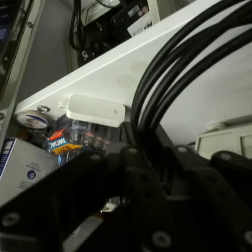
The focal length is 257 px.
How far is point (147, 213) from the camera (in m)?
0.077
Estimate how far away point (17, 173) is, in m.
0.340
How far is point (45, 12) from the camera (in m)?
0.529
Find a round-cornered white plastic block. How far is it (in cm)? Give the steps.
Location: (95, 110)
Edges: (59, 103), (125, 116)
Apparent size = sqrt((125 - 59)**2 + (116 - 103)**2) = 67 px
Physical size ~ 8.2 cm
Depth = focal length * physical size / apparent size = 257 * 8.2 / 67 = 31.5 cm
